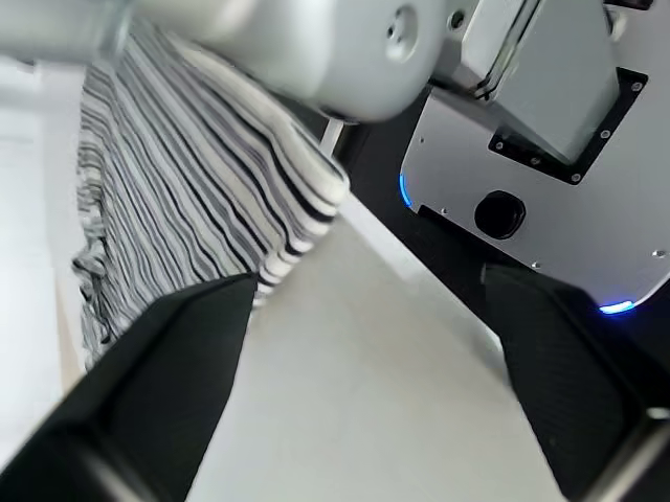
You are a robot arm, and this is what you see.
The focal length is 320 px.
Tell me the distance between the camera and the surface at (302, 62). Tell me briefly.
Its depth is about 13.8 centimetres.
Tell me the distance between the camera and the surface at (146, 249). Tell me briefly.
Its depth is about 24.5 centimetres.
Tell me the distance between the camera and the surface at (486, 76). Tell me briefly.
Its depth is about 19.5 centimetres.
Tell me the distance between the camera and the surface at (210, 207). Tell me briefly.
Its depth is about 17.4 centimetres.
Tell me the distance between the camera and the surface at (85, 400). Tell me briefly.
Its depth is about 4.9 centimetres.
